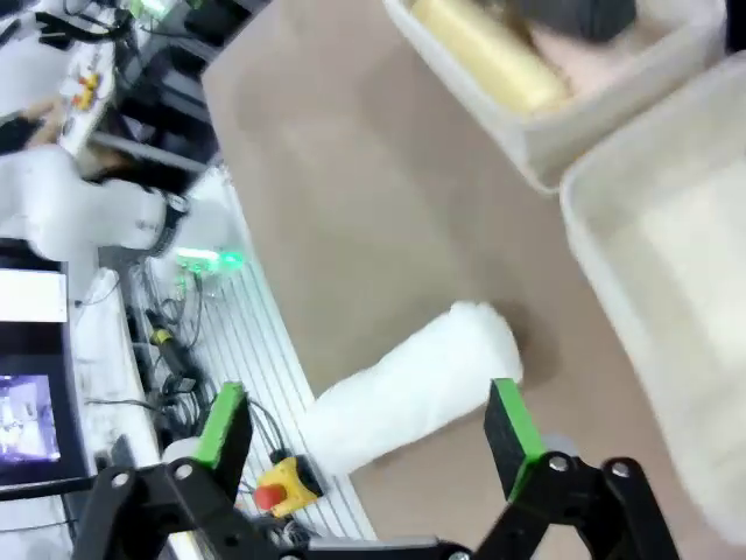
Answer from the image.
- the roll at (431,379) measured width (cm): 8
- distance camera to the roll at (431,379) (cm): 32
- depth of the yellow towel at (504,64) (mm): 310
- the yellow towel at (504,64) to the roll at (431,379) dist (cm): 27
